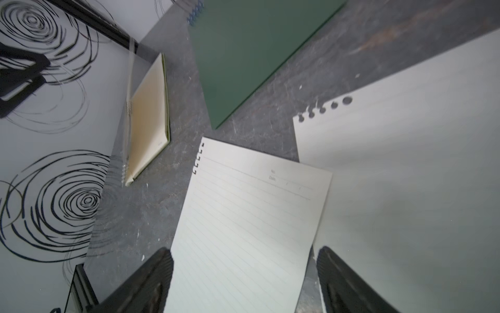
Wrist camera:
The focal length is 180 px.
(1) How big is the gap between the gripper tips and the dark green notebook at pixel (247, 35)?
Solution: 24.5 centimetres.
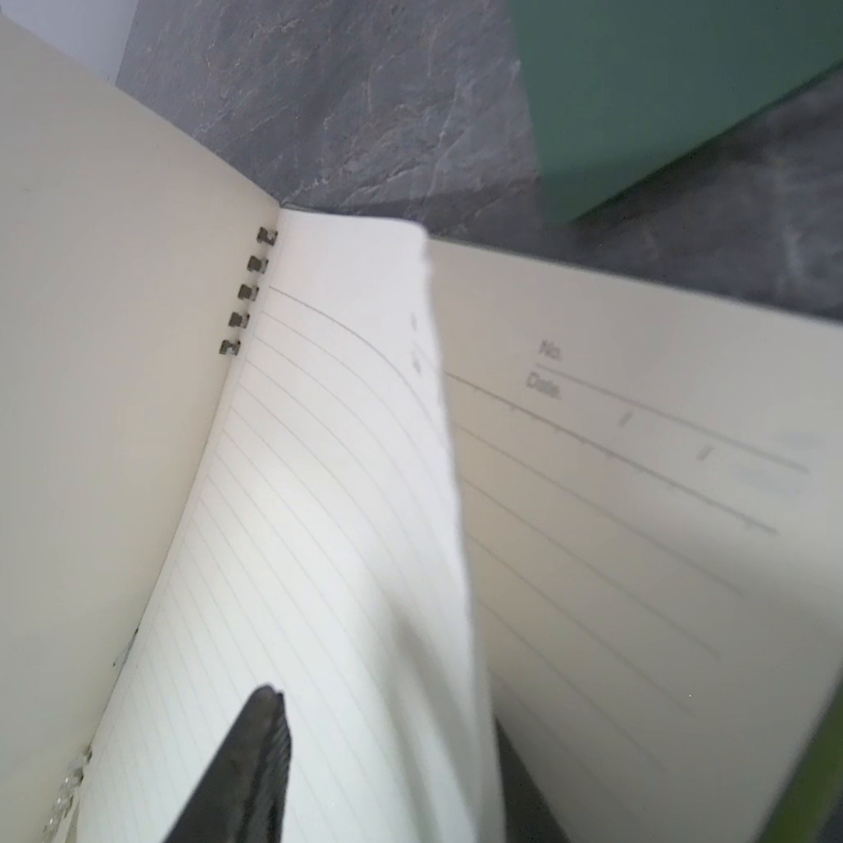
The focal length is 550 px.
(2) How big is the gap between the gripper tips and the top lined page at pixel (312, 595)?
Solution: 4.4 centimetres.
